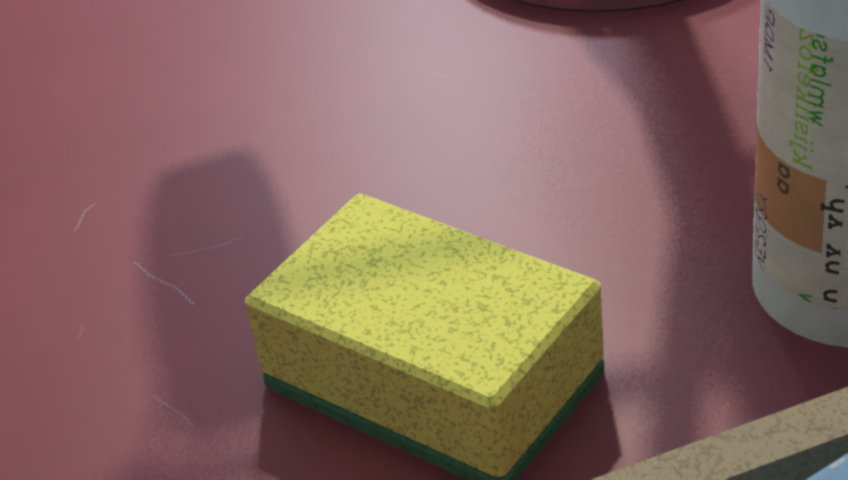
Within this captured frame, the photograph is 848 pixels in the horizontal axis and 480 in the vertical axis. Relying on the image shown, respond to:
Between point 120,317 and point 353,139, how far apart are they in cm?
11.4

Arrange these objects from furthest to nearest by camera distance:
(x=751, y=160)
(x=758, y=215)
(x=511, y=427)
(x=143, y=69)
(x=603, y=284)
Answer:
(x=143, y=69) → (x=751, y=160) → (x=603, y=284) → (x=758, y=215) → (x=511, y=427)

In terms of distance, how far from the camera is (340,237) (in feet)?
1.640

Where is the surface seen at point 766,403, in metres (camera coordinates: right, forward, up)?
(0.100, 0.481, -0.048)

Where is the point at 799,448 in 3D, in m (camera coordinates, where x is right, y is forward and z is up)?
(0.070, 0.309, -0.039)

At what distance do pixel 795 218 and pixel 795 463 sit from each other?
6.91 inches

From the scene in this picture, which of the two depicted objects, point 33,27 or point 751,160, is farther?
point 33,27

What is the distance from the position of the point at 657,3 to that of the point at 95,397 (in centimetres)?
27.2

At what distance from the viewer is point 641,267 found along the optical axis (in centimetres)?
53.2

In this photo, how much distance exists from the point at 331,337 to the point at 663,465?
0.175m

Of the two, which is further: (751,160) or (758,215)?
(751,160)

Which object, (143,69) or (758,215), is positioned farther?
(143,69)

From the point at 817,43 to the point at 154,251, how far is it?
241 millimetres

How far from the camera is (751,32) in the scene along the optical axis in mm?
627

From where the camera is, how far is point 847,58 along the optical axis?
0.431 m

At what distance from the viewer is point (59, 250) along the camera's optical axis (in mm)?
570

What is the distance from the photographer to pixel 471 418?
450mm

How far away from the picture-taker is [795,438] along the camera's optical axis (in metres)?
0.311

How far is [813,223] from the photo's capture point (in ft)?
1.545

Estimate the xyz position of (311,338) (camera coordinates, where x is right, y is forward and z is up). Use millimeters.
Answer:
(-32, 474, -28)

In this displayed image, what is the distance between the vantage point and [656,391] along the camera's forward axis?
489 millimetres

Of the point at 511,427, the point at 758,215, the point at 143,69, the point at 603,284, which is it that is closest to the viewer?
the point at 511,427
